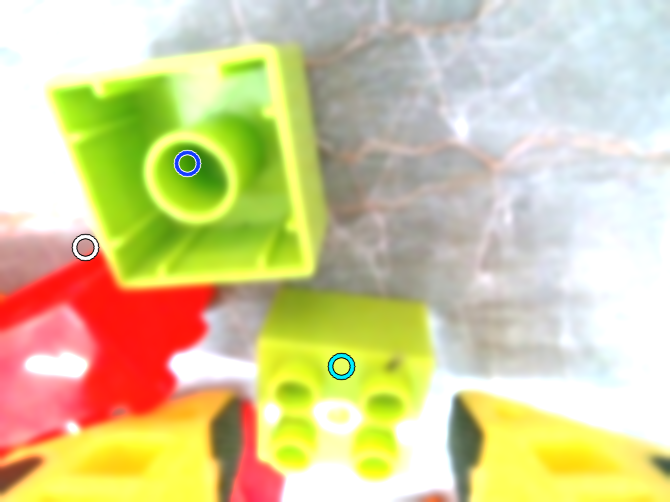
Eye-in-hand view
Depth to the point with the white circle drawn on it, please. 0.10 m
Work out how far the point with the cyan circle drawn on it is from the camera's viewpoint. 0.08 m
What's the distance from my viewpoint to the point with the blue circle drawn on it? 0.07 m
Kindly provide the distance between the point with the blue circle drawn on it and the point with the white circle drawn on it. 0.04 m
